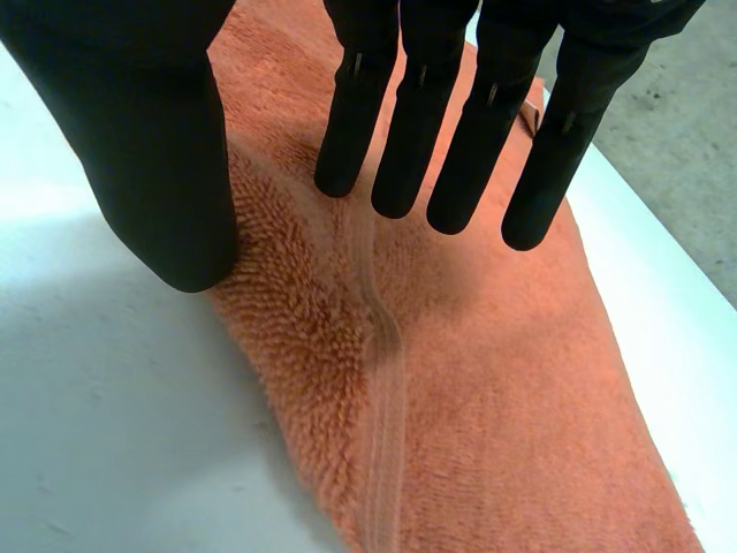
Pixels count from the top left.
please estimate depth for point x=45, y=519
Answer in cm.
~8.1 centimeters
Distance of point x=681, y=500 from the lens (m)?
~0.191 meters
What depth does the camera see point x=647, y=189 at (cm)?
~52.8 centimeters
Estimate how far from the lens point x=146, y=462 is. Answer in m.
~0.095 meters
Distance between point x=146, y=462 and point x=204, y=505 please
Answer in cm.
~1.5 centimeters
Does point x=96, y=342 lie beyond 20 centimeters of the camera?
no
